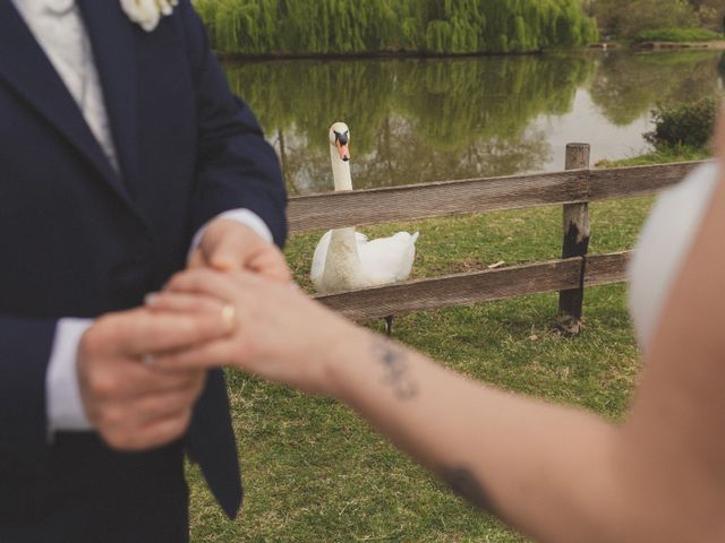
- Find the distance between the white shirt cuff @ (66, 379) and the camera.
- It's about 0.829 metres away.
